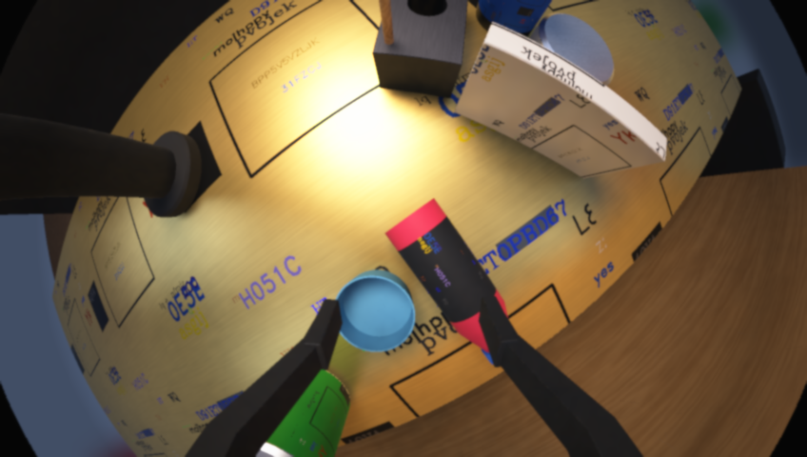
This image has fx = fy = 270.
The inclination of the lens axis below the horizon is 88°.
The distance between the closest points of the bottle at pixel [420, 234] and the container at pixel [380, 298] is 1.1 centimetres.
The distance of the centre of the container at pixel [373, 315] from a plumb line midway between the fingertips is 3.5 centimetres.
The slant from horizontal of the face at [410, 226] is 9°.
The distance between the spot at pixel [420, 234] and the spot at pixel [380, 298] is 7.0 centimetres.
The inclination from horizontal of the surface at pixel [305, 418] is 90°.
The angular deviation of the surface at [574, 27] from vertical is 90°.
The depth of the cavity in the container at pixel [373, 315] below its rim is 2.3 centimetres.
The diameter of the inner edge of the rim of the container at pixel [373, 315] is 5.6 centimetres.
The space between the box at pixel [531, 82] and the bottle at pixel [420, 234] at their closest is 7.5 centimetres.
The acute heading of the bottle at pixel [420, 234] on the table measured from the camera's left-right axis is 54°.
